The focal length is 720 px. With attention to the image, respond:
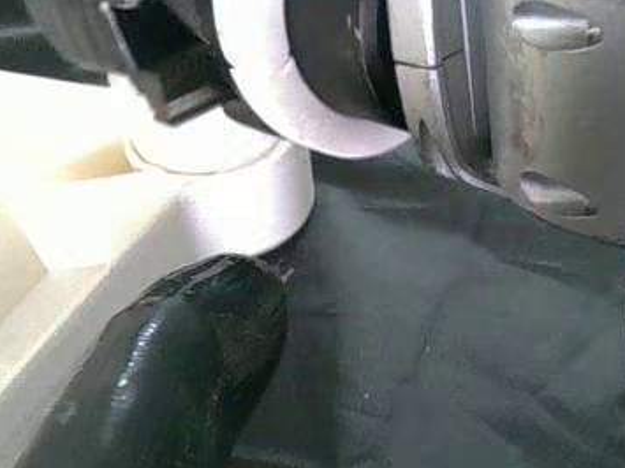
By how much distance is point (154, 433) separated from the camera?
0.07 metres

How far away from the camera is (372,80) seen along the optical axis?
10.6 centimetres

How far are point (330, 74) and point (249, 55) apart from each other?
14mm

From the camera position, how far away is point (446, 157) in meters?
0.10

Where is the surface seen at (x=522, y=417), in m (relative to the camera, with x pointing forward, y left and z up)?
(0.186, -0.056, -0.049)

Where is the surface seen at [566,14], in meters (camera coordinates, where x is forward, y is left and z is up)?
(0.077, -0.028, 0.024)

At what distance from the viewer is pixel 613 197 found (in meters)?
0.09

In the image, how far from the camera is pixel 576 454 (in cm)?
17.6

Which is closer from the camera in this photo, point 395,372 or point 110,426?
point 110,426

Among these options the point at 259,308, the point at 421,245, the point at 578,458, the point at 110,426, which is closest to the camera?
the point at 110,426

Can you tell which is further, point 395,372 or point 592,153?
point 395,372

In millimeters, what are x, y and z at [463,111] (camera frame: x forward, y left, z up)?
(98, -21, 17)

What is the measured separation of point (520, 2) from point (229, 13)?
1.97 inches

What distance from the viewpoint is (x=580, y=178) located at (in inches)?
3.42

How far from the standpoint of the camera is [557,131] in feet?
0.28

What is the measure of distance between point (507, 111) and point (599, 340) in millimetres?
133

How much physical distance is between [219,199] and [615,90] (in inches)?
6.81

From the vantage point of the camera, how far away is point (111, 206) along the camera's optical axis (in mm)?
240

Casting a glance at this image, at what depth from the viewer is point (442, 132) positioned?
0.329 ft

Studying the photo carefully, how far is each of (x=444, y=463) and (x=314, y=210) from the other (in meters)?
0.12

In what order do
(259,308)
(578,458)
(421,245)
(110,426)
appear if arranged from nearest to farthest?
1. (110,426)
2. (259,308)
3. (578,458)
4. (421,245)

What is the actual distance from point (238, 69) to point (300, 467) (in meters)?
0.11

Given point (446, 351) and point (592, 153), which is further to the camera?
point (446, 351)
